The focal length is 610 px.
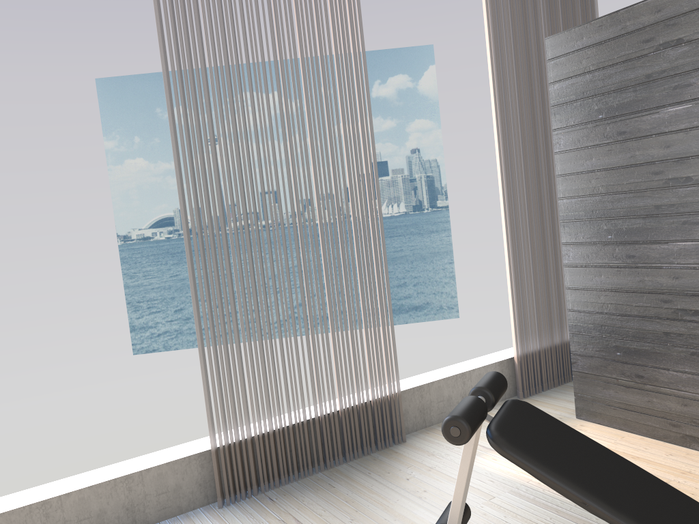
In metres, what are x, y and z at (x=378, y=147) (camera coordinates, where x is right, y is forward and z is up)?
(1.55, 32.26, 6.13)

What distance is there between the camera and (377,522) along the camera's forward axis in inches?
100

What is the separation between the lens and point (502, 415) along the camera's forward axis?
1.71 m

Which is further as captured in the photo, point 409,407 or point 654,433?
point 409,407

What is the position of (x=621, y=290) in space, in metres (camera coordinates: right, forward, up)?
(1.41, 3.13, -0.15)

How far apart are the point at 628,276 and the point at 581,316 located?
1.24ft

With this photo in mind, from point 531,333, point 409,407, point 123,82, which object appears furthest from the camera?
point 123,82

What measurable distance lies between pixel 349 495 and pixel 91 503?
1.13 meters

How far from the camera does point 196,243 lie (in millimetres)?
2760

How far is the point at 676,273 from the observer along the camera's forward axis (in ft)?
9.41

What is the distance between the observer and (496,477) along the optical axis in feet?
9.34

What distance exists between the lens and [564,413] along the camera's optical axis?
3.58m

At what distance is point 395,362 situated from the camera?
133 inches

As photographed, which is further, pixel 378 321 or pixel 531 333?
pixel 531 333

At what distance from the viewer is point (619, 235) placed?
3.09 m

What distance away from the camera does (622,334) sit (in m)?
3.15

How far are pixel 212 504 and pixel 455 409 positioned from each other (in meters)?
1.74

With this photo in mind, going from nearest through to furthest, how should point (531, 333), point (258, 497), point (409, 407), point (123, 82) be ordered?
1. point (258, 497)
2. point (409, 407)
3. point (531, 333)
4. point (123, 82)

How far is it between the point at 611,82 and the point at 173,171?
102 ft

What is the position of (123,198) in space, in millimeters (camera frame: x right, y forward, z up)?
(-11924, 31996, 3373)

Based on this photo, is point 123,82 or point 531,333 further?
point 123,82

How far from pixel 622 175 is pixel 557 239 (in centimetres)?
109

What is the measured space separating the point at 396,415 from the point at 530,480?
2.73 feet
